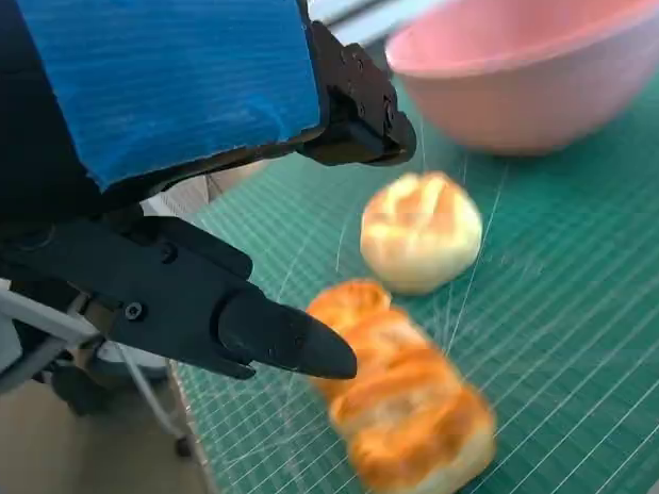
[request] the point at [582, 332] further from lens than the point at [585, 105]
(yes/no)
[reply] no
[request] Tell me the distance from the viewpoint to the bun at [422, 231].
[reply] approx. 9.7 in
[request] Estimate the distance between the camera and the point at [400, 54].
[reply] approx. 12.5 in
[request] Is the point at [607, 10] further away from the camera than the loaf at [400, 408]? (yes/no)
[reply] yes
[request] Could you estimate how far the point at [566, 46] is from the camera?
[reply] approx. 8.9 in
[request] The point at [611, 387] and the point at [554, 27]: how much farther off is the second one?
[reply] approx. 6.4 in
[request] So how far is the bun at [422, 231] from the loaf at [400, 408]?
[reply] approx. 4.4 in
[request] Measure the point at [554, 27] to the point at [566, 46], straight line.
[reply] approx. 5.9 in
